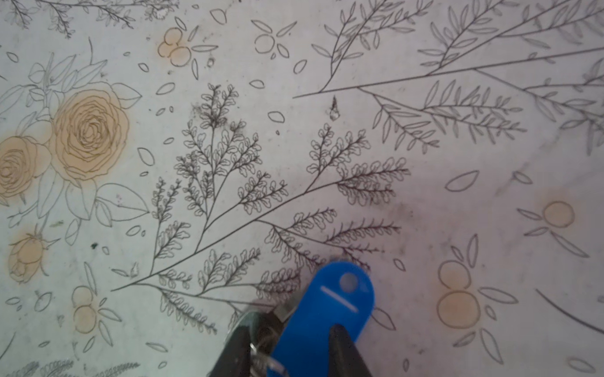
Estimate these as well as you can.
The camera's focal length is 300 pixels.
Which would the camera see as farther away: the surface at column 10, row 116 or the surface at column 391, row 256?
surface at column 10, row 116
What distance is the surface at column 462, row 303 from the camera at? (in m) Leave out the unit.
0.100
Not the pixel distance, the real one: how far is the surface at column 458, row 78 from the keys at column 322, row 330? (in m) Leave out the unit.
0.093
I want to know how far the keys at column 322, row 330 is from the camera. (in m) Leave out the unit.
0.098
How far from the camera would you say the surface at column 458, row 78 is? (in m) Leave out the unit.
0.106
If I drew a straight line from the surface at column 391, row 256 to the surface at column 172, row 208, how long would it be? (in m) Leave out the unit.
0.084
How much distance separates the camera from the surface at column 456, row 17? (in m) Leave out the unit.
0.108
